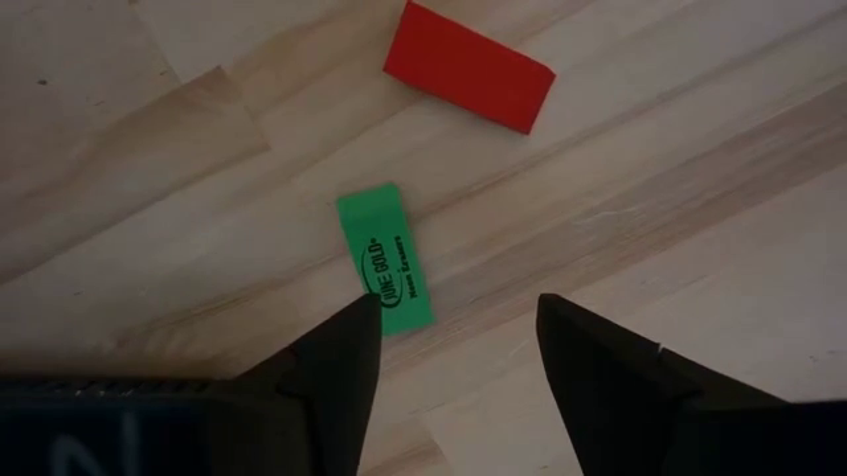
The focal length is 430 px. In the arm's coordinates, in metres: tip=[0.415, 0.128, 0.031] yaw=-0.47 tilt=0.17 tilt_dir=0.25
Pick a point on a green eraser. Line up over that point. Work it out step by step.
Green eraser: pixel (384, 257)
Spot straight below the gripper: (441, 269)
Offset right in the picture ≈ -0.019 m
Offset up in the picture ≈ 0.007 m
Picture right, in the arm's axes = (cos(yaw), sin(yaw)) = (cos(-0.47), sin(-0.47)) = (0.892, -0.453)
Picture up, in the arm's axes = (-sin(yaw), cos(yaw)) = (0.453, 0.892)
Move = offset right × picture right + offset up × picture up = -0.019 × (0.892, -0.453) + 0.007 × (0.453, 0.892) = (-0.014, 0.015) m
Goal = tip + move = (0.415, 0.128) + (-0.014, 0.015) = (0.401, 0.143) m
Length of the move = √((-0.014)² + 0.015²) = 0.021 m
Lined up before the move (within 0.02 m)? 0.021 ≥ 0.02, so no
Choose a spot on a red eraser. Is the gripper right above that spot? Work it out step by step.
Red eraser: pixel (469, 66)
Spot straight below the gripper: (441, 269)
Offset right in the picture ≈ 0.006 m
Offset up in the picture ≈ 0.065 m
Picture right, in the arm's axes = (cos(yaw), sin(yaw)) = (cos(-0.47), sin(-0.47)) = (0.892, -0.453)
Picture up, in the arm's axes = (-sin(yaw), cos(yaw)) = (0.453, 0.892)
Move = offset right × picture right + offset up × picture up = 0.006 × (0.892, -0.453) + 0.065 × (0.453, 0.892) = (0.035, 0.055) m
Goal = tip + move = (0.415, 0.128) + (0.035, 0.055) = (0.450, 0.183) m
Length of the move = √(0.035² + 0.055²) = 0.065 m
Lined up (within 0.02 m)? 0.065 ≥ 0.02, so no
